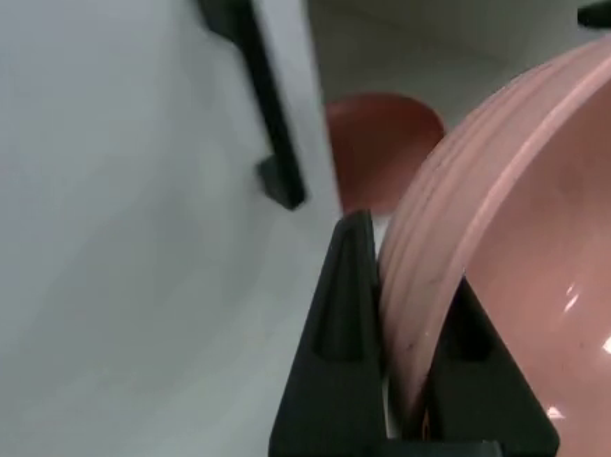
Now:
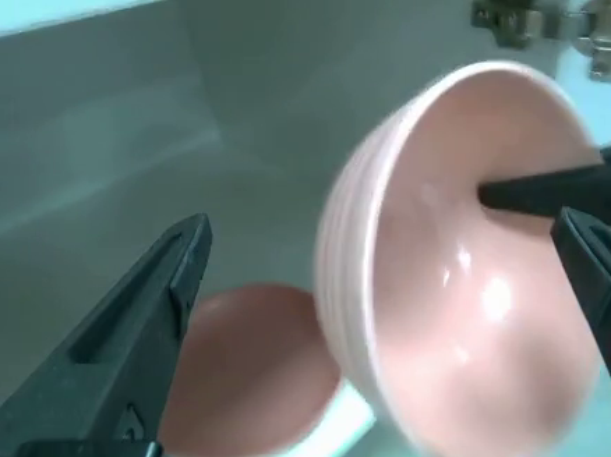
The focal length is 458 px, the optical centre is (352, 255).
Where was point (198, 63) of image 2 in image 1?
out of view
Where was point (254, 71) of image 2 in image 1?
out of view
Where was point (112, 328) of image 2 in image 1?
on the gripper
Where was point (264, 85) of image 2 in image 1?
out of view
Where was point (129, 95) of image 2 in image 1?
out of view
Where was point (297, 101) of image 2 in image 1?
out of view
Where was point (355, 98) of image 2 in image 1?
out of view
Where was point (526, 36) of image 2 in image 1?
out of view
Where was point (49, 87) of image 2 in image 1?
out of view
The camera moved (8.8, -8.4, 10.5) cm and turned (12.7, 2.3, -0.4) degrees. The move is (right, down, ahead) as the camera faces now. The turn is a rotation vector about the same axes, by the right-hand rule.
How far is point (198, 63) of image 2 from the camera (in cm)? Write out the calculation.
In image 1: out of view, so can't triangulate
Depth ≈ 63.4 cm
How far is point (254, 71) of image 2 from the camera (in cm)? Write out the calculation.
In image 1: out of view, so can't triangulate
Depth ≈ 56.2 cm
